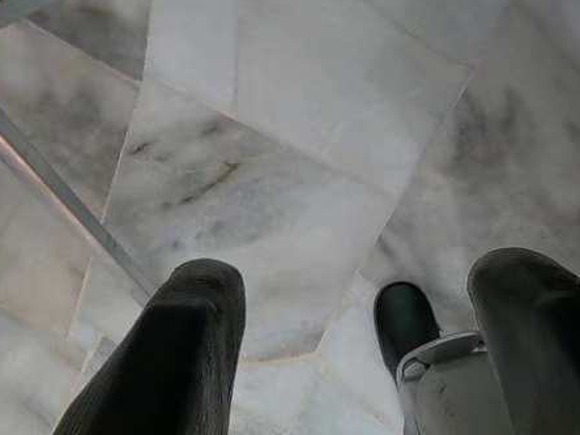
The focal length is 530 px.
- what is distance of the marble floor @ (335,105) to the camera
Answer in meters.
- Approximately 0.658 meters.
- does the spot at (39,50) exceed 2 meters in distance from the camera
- No.
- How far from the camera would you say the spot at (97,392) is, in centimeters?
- Approximately 6.5 centimeters.
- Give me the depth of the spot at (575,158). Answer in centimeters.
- About 61.5 centimeters from the camera.
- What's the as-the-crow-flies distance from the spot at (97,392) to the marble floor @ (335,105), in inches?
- ~24.4 inches
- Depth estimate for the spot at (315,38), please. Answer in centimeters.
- Close to 66.4 centimeters.
